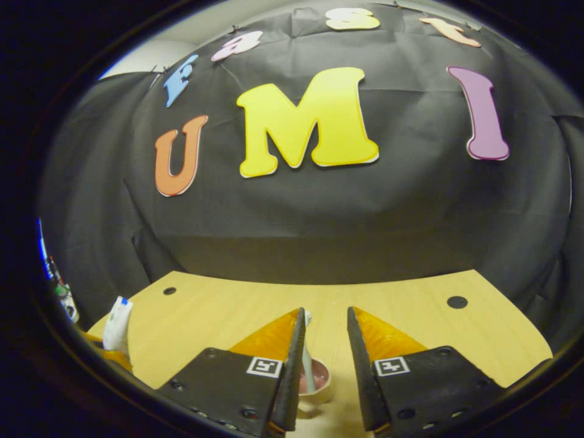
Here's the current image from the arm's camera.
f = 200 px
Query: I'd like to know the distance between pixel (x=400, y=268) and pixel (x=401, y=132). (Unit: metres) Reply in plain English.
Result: The distance of pixel (x=400, y=268) from pixel (x=401, y=132) is about 0.39 metres.
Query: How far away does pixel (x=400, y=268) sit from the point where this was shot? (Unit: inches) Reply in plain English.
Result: From the lens, pixel (x=400, y=268) is about 17 inches away.
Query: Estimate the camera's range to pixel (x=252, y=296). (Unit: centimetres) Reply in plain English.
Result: Along the camera's viewing axis, pixel (x=252, y=296) is 50 centimetres out.
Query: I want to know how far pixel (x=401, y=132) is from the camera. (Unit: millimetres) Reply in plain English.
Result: Pixel (x=401, y=132) lies at roughly 349 millimetres from the camera.
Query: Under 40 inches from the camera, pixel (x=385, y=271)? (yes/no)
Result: yes
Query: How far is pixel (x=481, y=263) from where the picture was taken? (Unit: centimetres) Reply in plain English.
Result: From where the picture was taken, pixel (x=481, y=263) is about 36 centimetres away.
